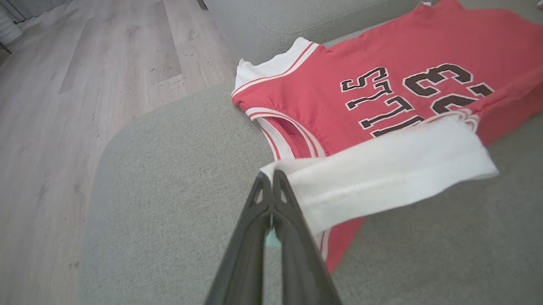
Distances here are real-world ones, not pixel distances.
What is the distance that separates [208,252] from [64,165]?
1008 mm

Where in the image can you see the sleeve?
(382,173)

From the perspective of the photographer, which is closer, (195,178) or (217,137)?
(195,178)

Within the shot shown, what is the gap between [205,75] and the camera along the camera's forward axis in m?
0.984

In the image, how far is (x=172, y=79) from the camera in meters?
1.010

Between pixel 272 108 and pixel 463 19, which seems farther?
pixel 463 19

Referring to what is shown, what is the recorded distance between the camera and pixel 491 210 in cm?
16.6

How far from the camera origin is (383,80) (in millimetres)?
254

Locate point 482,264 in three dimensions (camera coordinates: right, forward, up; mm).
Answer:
(164, 151, -81)

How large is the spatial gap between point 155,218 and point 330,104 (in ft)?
0.777

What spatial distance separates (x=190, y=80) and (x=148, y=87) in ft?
0.728

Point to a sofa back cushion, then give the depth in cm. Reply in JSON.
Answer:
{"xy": [262, 21], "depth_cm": 49.5}

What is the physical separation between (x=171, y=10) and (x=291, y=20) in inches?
60.41

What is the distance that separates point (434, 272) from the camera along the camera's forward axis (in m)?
0.154

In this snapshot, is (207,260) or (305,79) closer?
(207,260)

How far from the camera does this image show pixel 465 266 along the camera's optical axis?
6.00 inches

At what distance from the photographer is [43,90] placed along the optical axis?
3.897 feet

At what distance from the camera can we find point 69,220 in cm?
67.0

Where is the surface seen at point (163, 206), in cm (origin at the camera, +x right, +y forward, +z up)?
(-11.9, 22.7, -5.1)
